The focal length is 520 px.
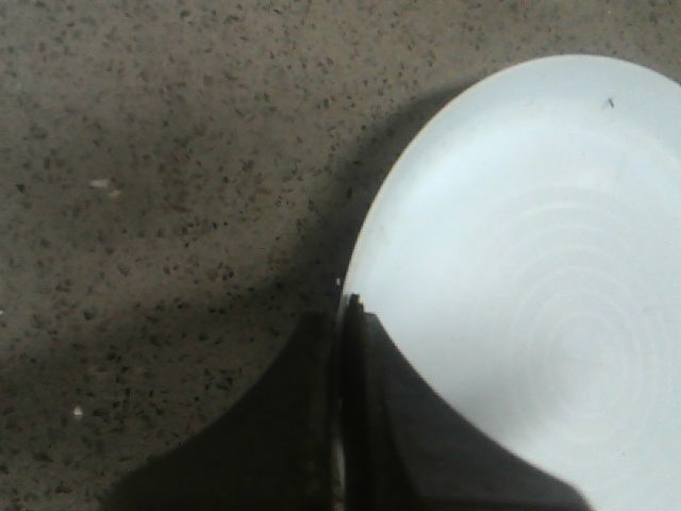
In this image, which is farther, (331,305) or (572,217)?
(572,217)

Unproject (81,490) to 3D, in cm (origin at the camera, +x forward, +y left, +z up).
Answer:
(13.0, 6.4, -6.4)

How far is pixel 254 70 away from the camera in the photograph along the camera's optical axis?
168 millimetres

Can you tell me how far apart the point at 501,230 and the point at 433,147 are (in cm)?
3.7

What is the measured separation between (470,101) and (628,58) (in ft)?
0.299

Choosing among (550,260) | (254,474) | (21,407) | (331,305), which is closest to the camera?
(254,474)

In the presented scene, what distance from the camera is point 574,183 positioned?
0.187m

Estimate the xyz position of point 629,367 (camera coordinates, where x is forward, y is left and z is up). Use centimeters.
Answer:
(18.2, -10.0, -4.7)

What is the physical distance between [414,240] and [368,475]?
0.319 feet

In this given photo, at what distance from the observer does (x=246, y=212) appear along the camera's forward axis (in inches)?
6.16

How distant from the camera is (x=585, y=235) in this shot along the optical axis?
18.6 cm

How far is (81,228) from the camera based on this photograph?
0.143 meters

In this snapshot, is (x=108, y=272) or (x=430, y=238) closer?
(x=108, y=272)

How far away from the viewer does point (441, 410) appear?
8.1 cm

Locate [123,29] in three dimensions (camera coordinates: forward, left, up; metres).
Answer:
(0.159, 0.066, 0.061)

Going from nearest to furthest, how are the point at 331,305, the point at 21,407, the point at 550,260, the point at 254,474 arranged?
the point at 254,474 < the point at 21,407 < the point at 331,305 < the point at 550,260

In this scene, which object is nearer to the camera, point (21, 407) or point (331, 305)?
point (21, 407)

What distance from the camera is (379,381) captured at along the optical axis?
0.089 m

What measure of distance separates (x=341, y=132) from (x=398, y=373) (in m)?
0.097

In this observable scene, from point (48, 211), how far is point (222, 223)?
4.6cm

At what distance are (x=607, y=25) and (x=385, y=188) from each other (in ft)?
0.433

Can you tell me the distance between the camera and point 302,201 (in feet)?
0.531

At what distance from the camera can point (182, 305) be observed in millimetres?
146
